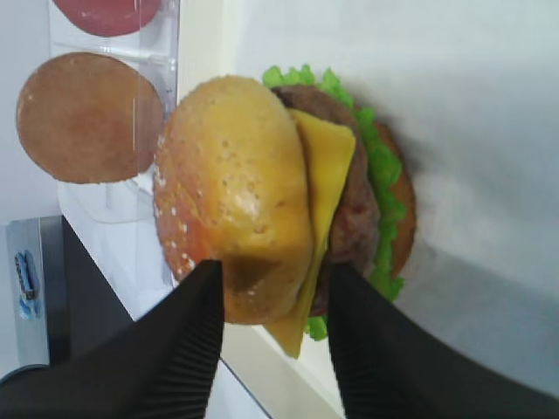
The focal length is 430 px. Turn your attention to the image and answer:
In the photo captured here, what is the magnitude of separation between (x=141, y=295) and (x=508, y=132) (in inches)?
15.56

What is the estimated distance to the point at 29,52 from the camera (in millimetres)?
662

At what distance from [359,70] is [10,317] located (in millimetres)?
1467

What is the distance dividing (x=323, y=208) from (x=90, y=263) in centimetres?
59.0

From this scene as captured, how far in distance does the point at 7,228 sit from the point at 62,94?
113.0 centimetres

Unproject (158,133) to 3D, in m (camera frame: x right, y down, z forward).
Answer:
(-0.096, -0.048, 0.332)

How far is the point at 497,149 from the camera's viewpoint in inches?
5.27

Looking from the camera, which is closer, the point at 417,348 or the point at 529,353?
the point at 417,348

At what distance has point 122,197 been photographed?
1.474 feet

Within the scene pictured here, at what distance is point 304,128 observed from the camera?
131 mm

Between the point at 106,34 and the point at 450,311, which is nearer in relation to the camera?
the point at 450,311

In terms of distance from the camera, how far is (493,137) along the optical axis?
0.440ft

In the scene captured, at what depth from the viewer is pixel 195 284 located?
3.91 inches

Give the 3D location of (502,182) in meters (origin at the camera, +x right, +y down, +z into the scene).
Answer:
(0.069, -0.004, 0.134)

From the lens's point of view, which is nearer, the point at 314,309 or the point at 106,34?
the point at 314,309

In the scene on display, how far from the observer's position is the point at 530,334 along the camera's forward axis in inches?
5.20

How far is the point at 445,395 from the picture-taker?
0.06m

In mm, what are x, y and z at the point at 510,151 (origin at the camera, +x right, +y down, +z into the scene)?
(70, -14, 131)

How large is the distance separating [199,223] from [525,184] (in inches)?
3.96

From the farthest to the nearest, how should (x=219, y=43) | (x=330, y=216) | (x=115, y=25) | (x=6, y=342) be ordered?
1. (x=6, y=342)
2. (x=115, y=25)
3. (x=219, y=43)
4. (x=330, y=216)

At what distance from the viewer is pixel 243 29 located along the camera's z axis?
0.24m

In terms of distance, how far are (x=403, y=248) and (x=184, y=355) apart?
0.348 ft

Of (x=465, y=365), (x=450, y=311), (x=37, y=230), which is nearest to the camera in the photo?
(x=465, y=365)
